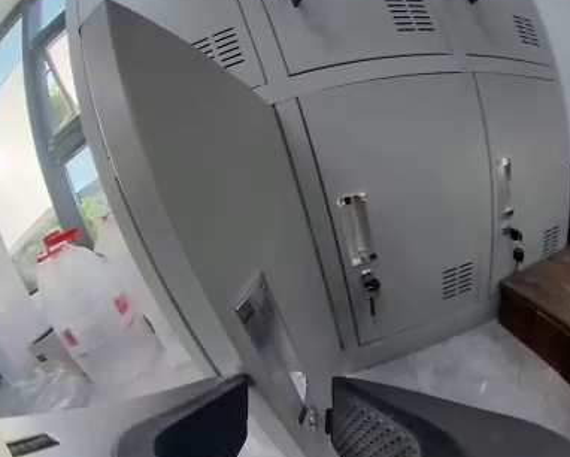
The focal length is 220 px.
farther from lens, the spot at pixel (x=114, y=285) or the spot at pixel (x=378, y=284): The spot at pixel (x=114, y=285)
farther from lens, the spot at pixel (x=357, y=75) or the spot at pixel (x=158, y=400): The spot at pixel (x=357, y=75)
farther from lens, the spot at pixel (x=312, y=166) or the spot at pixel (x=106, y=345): The spot at pixel (x=106, y=345)
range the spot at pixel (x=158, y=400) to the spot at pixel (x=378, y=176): 33 cm
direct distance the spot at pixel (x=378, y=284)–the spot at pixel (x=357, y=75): 31 cm
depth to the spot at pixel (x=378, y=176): 31 cm
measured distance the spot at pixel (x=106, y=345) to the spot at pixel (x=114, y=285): 19 cm
